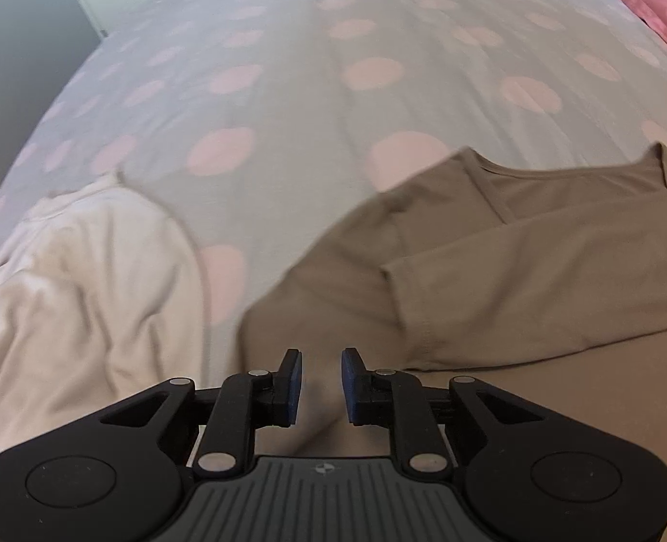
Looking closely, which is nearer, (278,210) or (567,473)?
(567,473)

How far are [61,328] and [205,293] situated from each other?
0.401ft

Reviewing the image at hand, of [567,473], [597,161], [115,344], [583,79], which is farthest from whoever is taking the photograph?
[583,79]

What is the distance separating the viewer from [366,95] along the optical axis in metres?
0.335

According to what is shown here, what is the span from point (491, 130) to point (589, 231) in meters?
0.127

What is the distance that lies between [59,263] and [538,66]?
1.931ft

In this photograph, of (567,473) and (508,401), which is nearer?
(567,473)

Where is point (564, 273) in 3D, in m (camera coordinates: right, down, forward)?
(0.155, 0.001, 0.207)

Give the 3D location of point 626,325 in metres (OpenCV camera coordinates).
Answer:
(0.198, 0.036, 0.181)

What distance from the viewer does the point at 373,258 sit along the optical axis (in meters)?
0.231

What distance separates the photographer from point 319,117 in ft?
1.074

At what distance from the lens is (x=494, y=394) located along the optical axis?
8.4 centimetres

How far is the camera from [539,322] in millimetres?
195

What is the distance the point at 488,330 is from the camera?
0.197 m

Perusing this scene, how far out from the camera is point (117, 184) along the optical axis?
330 millimetres

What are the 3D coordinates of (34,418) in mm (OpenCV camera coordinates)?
(-174, 86, 141)

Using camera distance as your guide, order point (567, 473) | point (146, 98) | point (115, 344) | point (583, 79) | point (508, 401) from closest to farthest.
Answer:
point (567, 473), point (508, 401), point (115, 344), point (583, 79), point (146, 98)

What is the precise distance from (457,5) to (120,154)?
0.562m

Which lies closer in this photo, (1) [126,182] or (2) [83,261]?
(2) [83,261]

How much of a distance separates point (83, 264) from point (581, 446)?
36.7 cm

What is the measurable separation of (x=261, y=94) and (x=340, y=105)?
0.341 feet

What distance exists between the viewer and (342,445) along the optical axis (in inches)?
7.06

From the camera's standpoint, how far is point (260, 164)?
0.306 metres
